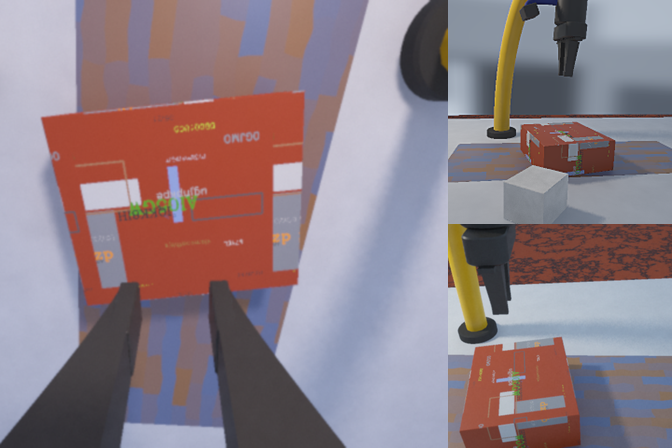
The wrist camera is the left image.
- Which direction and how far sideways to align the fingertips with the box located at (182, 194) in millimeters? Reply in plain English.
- I'd say 4 mm right.
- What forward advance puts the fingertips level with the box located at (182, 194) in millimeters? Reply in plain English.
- About 131 mm, forward only.
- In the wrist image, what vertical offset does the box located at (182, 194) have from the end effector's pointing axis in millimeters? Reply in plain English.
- 4 mm up in the tool frame.
